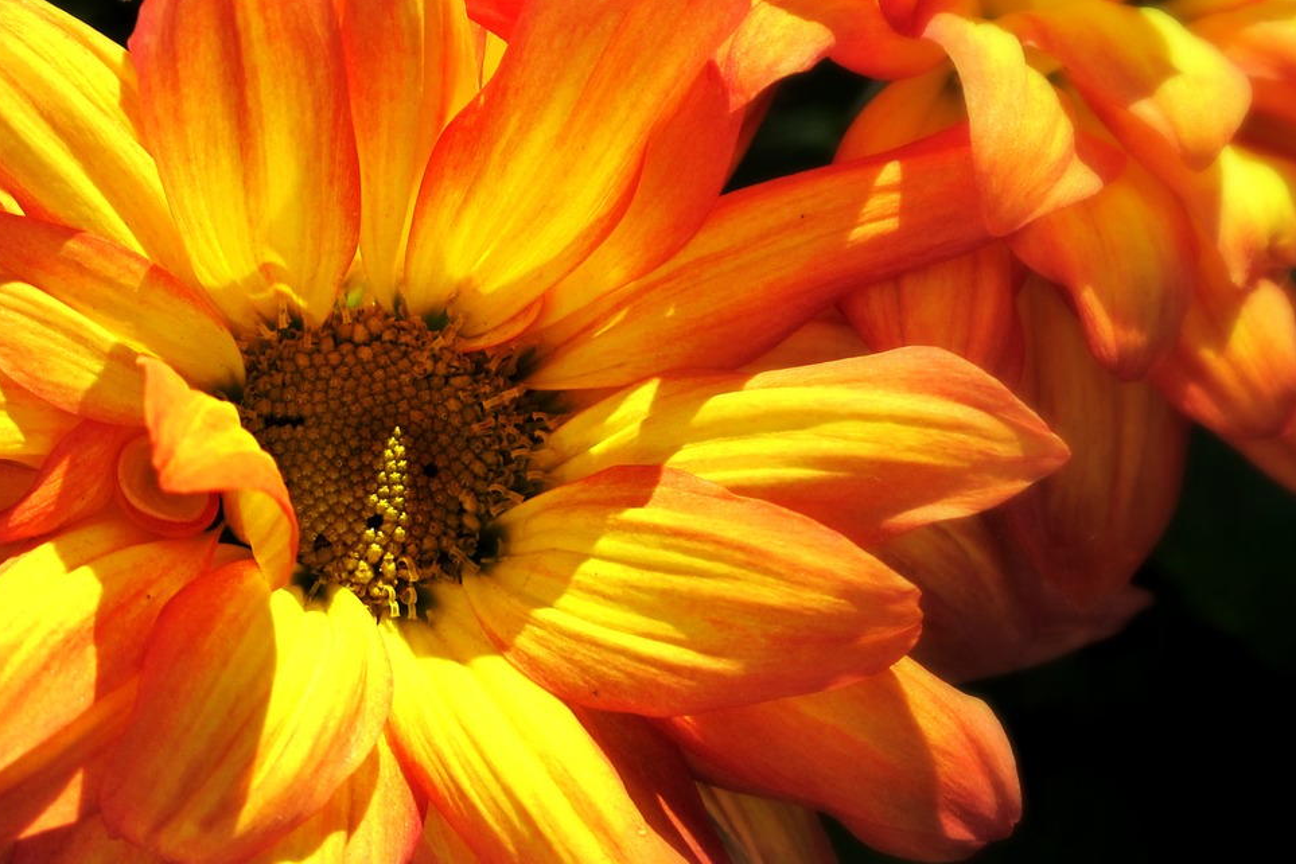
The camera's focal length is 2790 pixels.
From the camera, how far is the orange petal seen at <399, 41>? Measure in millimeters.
131mm.
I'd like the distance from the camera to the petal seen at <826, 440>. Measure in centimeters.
13.1cm.
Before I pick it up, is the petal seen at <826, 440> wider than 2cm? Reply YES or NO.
NO.
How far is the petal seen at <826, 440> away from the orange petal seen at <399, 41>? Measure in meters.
0.028m.
